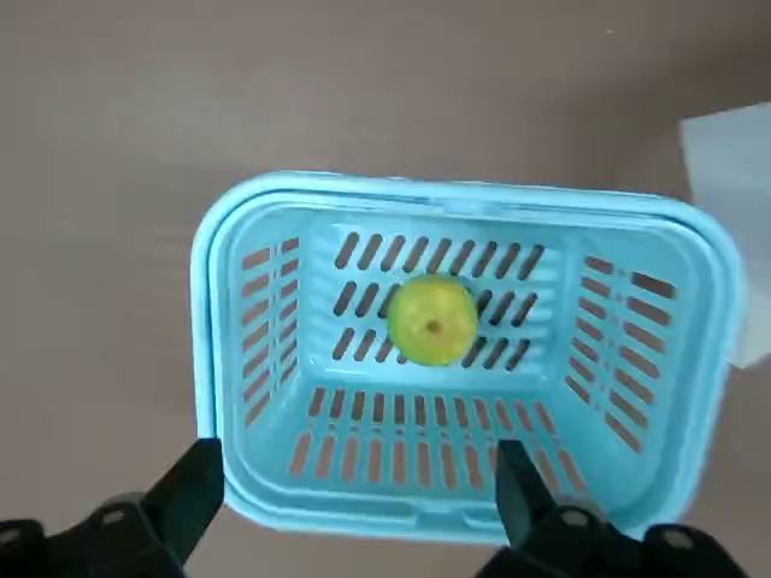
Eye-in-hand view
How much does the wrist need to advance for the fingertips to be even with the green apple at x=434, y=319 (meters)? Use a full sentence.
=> Depth-wise, along the approach, the green apple at x=434, y=319 lies in front of the fingers by 0.238 m.
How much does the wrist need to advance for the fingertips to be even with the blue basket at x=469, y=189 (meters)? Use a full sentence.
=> Depth-wise, along the approach, the blue basket at x=469, y=189 lies in front of the fingers by 0.121 m.
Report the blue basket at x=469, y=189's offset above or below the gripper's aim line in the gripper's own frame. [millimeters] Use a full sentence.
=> The gripper's vertical error to the blue basket at x=469, y=189, expressed in its own frame, is 96 mm up.
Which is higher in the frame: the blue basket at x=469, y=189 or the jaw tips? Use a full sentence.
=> The blue basket at x=469, y=189 is higher in the frame.
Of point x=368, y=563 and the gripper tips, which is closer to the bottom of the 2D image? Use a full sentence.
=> Point x=368, y=563 is nearer the bottom of the 2D image than the gripper tips.
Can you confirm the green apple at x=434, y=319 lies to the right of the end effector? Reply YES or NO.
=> YES
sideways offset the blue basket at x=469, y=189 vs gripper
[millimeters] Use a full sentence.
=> Measured sideways from the fingers, the position of the blue basket at x=469, y=189 is 52 mm to the right.
